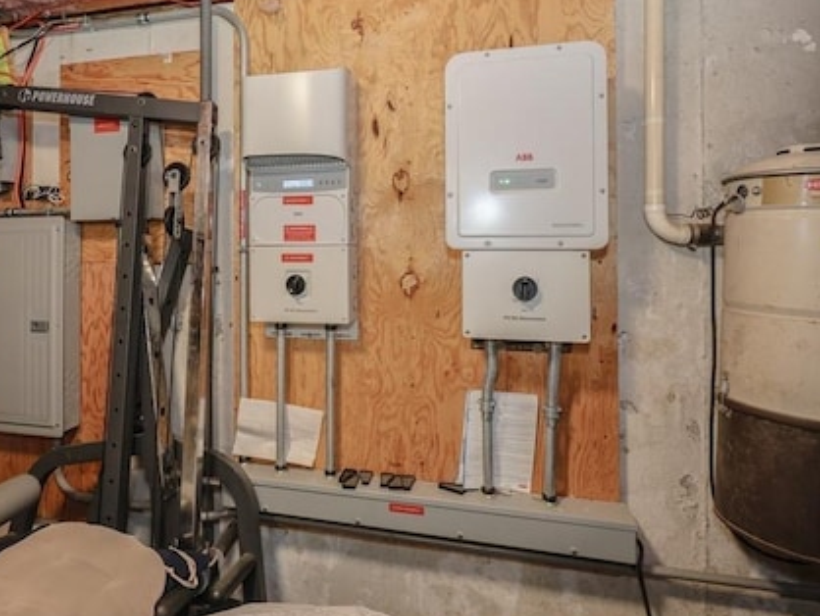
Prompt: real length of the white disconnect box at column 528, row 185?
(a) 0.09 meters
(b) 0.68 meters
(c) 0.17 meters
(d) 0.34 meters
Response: (b) 0.68 meters

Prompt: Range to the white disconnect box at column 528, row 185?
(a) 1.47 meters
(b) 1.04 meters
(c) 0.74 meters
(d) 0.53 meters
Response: (a) 1.47 meters

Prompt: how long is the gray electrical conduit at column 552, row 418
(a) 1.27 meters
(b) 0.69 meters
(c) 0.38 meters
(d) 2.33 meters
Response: (c) 0.38 meters

